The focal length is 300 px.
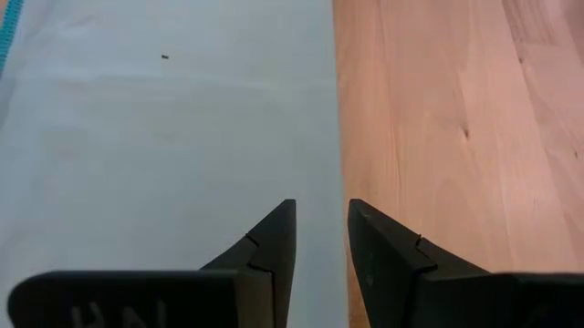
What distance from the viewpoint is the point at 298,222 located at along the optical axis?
5.82 inches

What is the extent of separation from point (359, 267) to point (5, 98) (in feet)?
0.638

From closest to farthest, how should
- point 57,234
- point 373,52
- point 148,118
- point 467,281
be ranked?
point 467,281
point 57,234
point 148,118
point 373,52

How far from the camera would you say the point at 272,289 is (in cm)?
6.2

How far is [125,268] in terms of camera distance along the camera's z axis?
0.134m

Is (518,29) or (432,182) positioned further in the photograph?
(518,29)

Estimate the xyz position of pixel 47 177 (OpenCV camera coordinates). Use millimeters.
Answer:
(-121, 5, 143)

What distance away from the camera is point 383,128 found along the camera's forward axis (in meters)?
0.171

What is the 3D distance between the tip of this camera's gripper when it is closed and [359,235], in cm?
2.1

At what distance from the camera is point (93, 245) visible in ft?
0.443

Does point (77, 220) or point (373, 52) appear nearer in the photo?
point (77, 220)

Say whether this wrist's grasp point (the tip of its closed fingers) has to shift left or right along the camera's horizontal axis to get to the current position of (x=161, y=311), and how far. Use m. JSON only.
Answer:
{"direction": "left", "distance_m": 0.026}

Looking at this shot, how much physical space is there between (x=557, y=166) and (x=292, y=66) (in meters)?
0.170

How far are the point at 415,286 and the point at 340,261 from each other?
0.286ft

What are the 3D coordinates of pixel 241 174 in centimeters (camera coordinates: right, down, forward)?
(-2.8, 0.4, 15.3)

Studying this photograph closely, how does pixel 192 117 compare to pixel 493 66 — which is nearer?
pixel 192 117

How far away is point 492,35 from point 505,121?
0.224ft

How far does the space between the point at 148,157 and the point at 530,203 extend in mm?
211

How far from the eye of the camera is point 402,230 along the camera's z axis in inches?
3.24

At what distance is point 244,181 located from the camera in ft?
0.500

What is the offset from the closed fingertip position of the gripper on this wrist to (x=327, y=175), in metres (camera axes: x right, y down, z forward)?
(0.007, -0.015, 0.049)

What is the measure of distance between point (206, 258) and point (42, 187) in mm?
87

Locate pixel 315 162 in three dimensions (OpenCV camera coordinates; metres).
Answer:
(0.011, -0.002, 0.160)

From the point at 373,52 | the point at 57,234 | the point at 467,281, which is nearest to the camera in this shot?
the point at 467,281

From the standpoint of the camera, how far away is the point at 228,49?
17.8 cm

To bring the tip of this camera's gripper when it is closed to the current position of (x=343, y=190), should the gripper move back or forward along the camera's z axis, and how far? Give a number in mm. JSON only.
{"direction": "forward", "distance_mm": 47}

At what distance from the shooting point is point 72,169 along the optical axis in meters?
0.145
